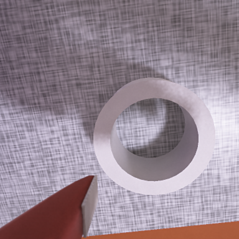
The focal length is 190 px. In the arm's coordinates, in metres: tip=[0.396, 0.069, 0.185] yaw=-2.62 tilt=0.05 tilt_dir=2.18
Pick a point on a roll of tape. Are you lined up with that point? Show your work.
Roll of tape: pixel (167, 165)
Spot straight below the gripper: (154, 135)
Error right in the picture ≈ 0.012 m
Error up in the picture ≈ -0.024 m
Picture right, in the arm's axes = (cos(yaw), sin(yaw)) = (cos(-2.62), sin(-2.62)) = (-0.867, -0.498)
Picture up, in the arm's axes = (-sin(yaw), cos(yaw)) = (0.498, -0.867)
Move = error right × picture right + error up × picture up = 0.012 × (-0.867, -0.498) + (-0.024) × (0.498, -0.867) = (-0.022, 0.015) m
New position = tip + move = (0.396, 0.069) + (-0.022, 0.015) = (0.374, 0.084) m
Length of the move = √((-0.022)² + 0.015²) = 0.027 m
Lined up (within 0.02 m)? 0.027 ≥ 0.02, so no
